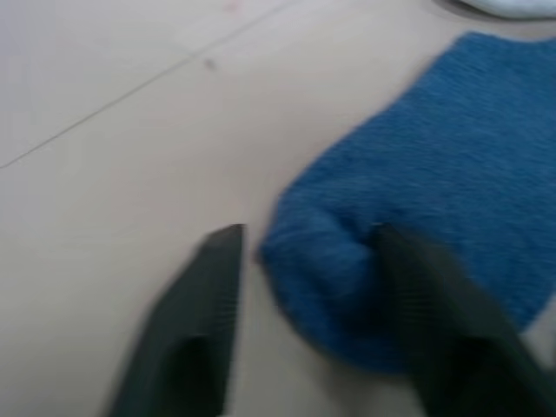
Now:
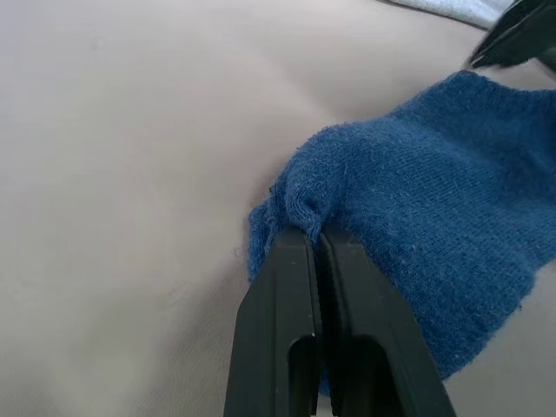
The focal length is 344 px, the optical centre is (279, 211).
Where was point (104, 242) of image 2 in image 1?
out of view
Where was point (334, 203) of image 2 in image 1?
moved
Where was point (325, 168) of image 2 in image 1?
moved
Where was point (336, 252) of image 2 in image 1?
on the gripper
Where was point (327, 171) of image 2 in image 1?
moved
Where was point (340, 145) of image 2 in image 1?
moved
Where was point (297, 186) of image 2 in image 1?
moved
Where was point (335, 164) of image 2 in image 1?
moved
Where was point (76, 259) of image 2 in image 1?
out of view
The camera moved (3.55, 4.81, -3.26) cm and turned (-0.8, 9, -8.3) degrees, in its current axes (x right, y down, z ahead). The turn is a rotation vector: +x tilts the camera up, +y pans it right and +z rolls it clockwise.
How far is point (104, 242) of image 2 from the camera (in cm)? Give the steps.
In image 1: out of view, so can't triangulate
Depth ≈ 10.0 cm
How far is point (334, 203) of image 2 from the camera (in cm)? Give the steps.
In image 1: it moved, so can't triangulate
Depth ≈ 10.2 cm
